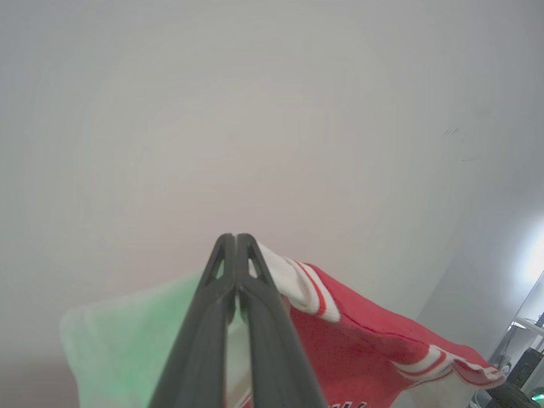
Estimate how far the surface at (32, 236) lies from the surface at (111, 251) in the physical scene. ~6.6 centimetres.
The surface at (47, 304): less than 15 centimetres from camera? No.
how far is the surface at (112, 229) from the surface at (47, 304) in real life ~8.6 centimetres.
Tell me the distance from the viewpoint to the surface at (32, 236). ~21.5 centimetres.
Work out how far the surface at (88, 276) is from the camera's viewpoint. ~23.6 centimetres.
